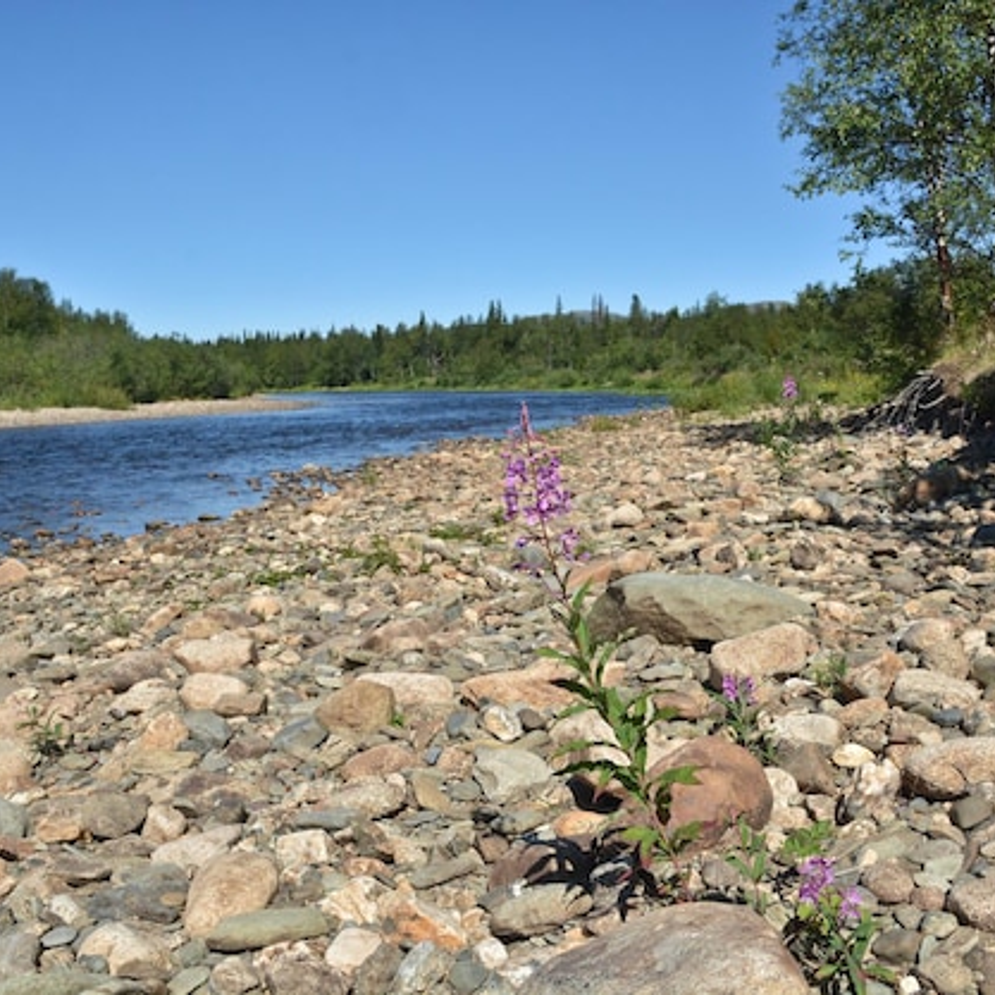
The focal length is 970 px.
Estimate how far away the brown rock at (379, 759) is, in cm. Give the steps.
Opposite edges: (340, 771), (416, 753)
Actual size ≈ 37.8 cm
Size in the image = √((416 − 340)² + (771 − 753)²) = 78 px
Distance = focal length × actual size / size in the image = 970 × 37.8 / 78 = 470.1 cm
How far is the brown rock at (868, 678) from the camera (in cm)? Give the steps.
Opposite edges: (841, 694), (905, 664)
Actual size ≈ 34.6 cm
Size in the image = √((905 − 841)² + (694 − 664)²) = 71 px
Distance = focal length × actual size / size in the image = 970 × 34.6 / 71 = 472.7 cm
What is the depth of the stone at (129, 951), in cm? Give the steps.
Opposite edges: (79, 942), (170, 973)
Actual size ≈ 31.9 cm
Size in the image = √((170 − 79)² + (973 − 942)²) = 96 px
Distance = focal length × actual size / size in the image = 970 × 31.9 / 96 = 322.3 cm
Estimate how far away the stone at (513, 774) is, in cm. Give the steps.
Opposite edges: (472, 772), (553, 772)
Actual size ≈ 37.0 cm
Size in the image = 553 − 472 = 81 px
Distance = focal length × actual size / size in the image = 970 × 37.0 / 81 = 443.1 cm
